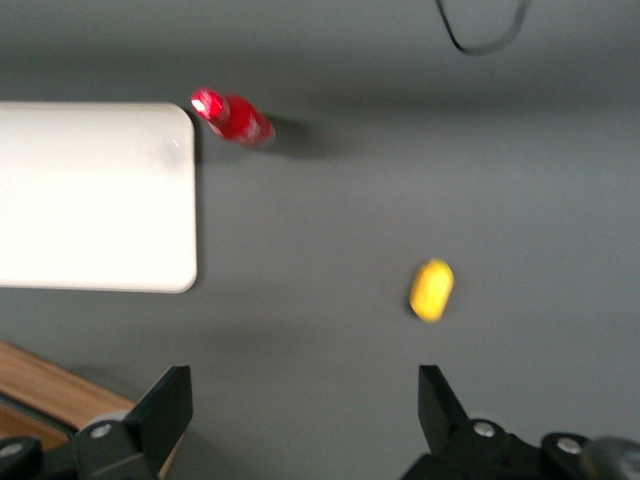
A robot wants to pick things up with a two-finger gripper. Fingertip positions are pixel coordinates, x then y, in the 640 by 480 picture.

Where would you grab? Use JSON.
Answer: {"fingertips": [[209, 84], [228, 143]]}

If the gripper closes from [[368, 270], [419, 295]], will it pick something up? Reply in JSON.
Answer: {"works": false, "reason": "finger_hits_object"}

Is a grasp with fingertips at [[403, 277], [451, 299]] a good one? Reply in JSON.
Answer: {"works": true}

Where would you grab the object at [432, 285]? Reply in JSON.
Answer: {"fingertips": [[405, 283], [451, 293]]}

